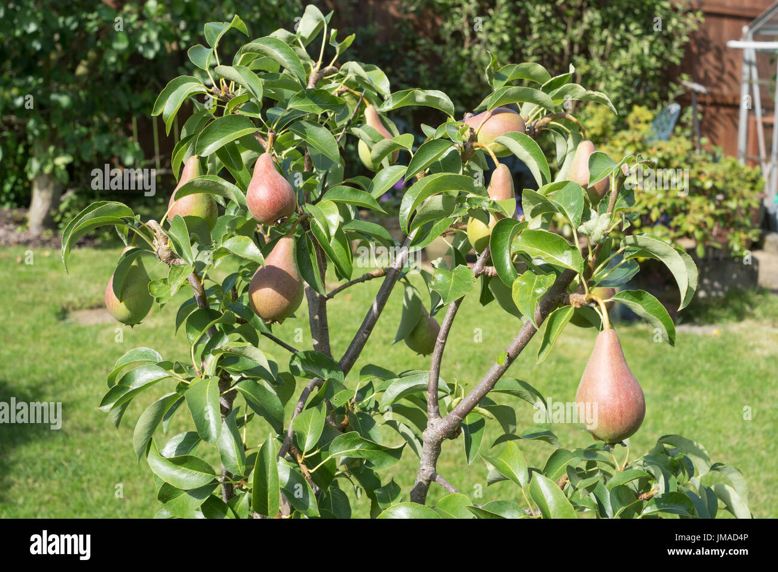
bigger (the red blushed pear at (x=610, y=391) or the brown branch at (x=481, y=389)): brown branch
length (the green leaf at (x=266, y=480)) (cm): 7.5
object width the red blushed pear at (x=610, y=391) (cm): 5.8
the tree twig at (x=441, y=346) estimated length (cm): 20.0
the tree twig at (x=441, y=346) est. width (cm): 1.1
